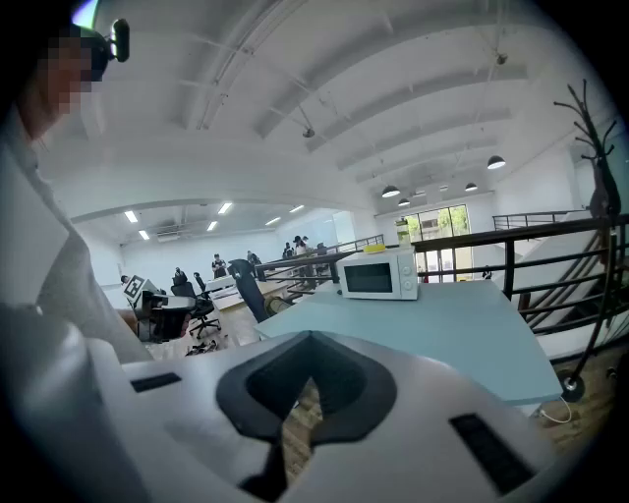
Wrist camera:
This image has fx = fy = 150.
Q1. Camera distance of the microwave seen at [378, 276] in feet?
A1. approximately 2.4 ft

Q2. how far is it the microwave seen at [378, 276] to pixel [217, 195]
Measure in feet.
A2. approximately 7.8 ft

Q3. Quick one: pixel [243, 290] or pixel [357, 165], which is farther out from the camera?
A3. pixel [357, 165]

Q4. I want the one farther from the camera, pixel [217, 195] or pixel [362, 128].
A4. pixel [362, 128]

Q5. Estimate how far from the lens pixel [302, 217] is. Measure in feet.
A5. approximately 19.9 ft

